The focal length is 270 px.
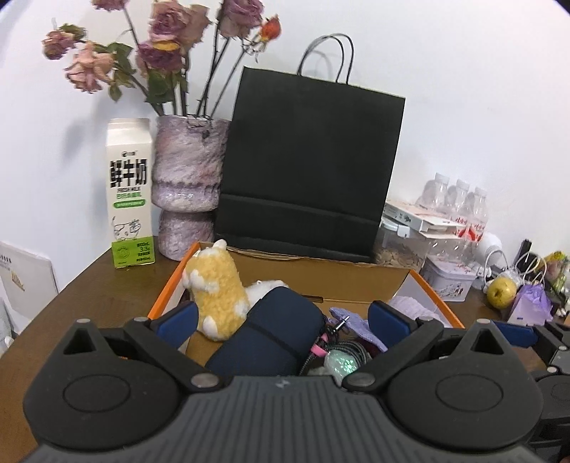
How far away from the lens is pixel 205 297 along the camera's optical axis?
257mm

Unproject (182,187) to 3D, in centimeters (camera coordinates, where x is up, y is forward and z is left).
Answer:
(7.3, 37.1, 15.1)

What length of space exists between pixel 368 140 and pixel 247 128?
0.178 m

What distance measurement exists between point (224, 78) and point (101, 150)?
31.1 centimetres

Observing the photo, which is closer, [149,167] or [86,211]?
[149,167]

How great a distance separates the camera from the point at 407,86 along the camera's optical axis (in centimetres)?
42.3

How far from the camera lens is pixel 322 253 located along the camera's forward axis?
0.421m

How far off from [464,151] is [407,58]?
23.5 centimetres

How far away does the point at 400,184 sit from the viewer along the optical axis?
497 millimetres

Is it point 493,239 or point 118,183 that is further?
point 493,239

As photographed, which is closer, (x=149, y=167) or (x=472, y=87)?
(x=149, y=167)

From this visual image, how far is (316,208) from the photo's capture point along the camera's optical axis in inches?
15.79

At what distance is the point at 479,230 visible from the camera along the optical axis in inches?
18.70

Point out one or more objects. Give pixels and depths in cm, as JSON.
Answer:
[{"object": "brown table", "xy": [89, 296], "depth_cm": 29.0}, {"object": "black paper bag", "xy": [310, 160], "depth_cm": 37.7}]

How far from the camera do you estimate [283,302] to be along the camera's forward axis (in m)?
0.274

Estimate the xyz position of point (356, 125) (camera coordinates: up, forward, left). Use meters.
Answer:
(0.163, 0.353, -0.105)

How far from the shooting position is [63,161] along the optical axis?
461 millimetres

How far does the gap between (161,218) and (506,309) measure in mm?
697
